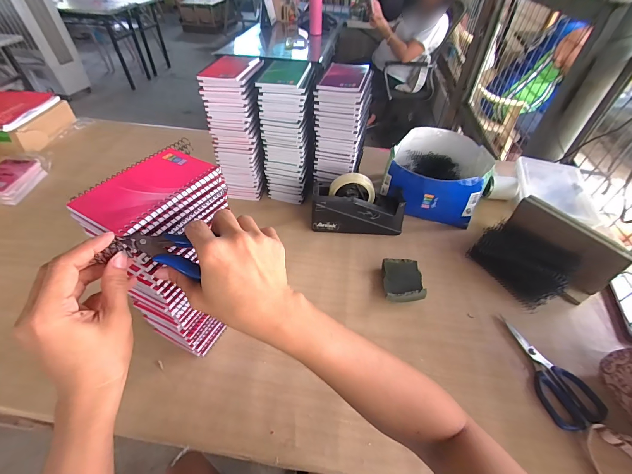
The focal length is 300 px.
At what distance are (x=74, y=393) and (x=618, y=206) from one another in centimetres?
107.9

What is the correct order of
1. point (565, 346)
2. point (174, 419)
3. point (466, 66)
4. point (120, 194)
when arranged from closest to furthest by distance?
1. point (120, 194)
2. point (174, 419)
3. point (565, 346)
4. point (466, 66)

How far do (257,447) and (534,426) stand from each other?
404mm

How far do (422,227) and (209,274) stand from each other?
628mm

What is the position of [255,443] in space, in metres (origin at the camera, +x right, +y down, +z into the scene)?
(-0.084, 0.285, 0.408)

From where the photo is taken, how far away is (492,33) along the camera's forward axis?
63.00 inches

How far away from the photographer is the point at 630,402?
17.75 inches

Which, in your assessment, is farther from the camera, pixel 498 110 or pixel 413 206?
pixel 498 110

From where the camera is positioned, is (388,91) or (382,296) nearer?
(382,296)

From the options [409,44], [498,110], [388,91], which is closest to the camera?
[498,110]

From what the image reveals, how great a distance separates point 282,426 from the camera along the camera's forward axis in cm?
42.1

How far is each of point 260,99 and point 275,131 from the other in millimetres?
74

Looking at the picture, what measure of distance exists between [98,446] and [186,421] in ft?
0.697

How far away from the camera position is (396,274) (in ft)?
1.957

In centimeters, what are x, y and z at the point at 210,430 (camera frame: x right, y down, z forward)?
(-15.0, 27.5, 41.9)

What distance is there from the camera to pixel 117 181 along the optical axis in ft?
1.080

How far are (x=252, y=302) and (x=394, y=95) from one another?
9.230 feet

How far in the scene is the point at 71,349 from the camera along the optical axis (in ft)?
0.727

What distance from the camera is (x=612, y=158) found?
2.605 feet

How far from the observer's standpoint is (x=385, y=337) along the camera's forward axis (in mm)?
521

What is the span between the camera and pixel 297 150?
0.674m

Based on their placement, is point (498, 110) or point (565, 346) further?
point (498, 110)

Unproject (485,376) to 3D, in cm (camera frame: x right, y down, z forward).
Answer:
(28.0, 23.1, 49.0)
